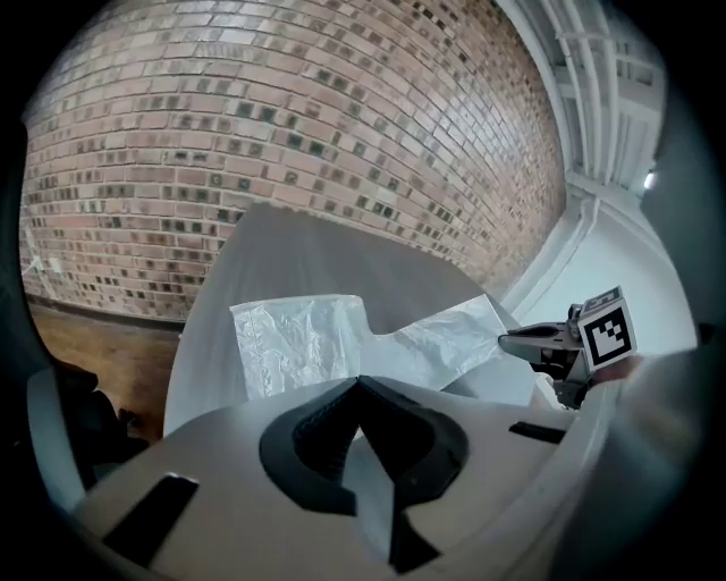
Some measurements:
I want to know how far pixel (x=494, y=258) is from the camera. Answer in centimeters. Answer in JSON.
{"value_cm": 130.3}

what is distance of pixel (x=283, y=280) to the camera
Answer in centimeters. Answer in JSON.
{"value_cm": 25.2}

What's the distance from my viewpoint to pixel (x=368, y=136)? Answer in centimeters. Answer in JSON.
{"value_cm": 48.5}

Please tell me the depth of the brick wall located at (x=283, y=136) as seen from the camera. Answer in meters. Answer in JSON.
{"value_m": 0.400}

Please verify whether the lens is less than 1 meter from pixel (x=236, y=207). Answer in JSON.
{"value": true}

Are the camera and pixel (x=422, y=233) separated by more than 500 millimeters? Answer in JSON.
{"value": true}

